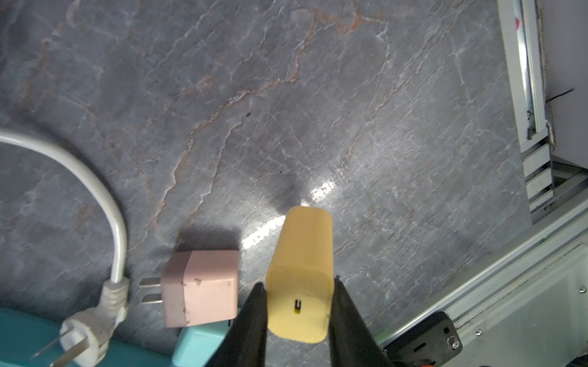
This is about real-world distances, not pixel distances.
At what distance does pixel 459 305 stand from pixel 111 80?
0.35 metres

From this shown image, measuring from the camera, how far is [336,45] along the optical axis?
0.434ft

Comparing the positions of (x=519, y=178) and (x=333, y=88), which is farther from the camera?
(x=519, y=178)

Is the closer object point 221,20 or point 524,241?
point 221,20

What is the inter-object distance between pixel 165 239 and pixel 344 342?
13.5cm

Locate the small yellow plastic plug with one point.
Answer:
[302,242]

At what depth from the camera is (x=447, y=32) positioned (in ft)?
0.47

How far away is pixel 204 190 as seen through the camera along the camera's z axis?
0.14 metres

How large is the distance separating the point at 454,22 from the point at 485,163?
0.12 m

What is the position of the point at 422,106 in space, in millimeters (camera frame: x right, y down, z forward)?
(97, -51, 156)

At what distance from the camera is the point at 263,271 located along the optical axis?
0.558 feet

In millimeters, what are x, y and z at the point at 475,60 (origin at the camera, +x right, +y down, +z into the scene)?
(135, -83, 153)

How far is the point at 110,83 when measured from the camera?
11.4 centimetres

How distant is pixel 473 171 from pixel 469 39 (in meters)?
0.10

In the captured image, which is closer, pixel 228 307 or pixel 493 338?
pixel 228 307

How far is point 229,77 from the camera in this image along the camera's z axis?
12.6cm

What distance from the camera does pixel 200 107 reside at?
12.7 centimetres

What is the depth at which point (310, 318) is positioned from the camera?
87mm
